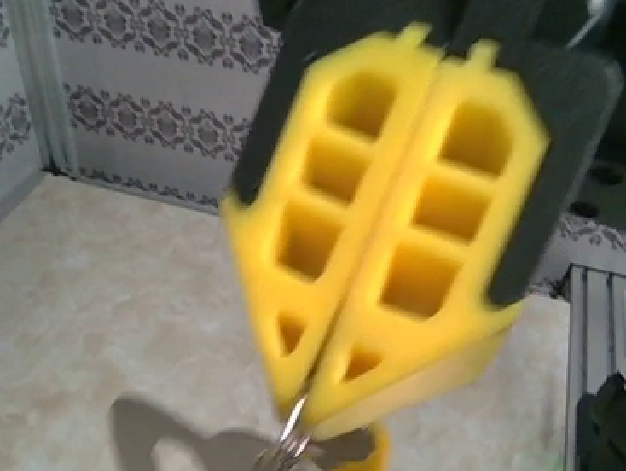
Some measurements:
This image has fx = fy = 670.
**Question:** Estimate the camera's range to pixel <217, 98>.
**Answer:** 868 millimetres

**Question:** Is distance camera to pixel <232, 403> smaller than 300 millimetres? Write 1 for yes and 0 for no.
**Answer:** 0

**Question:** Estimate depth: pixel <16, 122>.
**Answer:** 905 millimetres

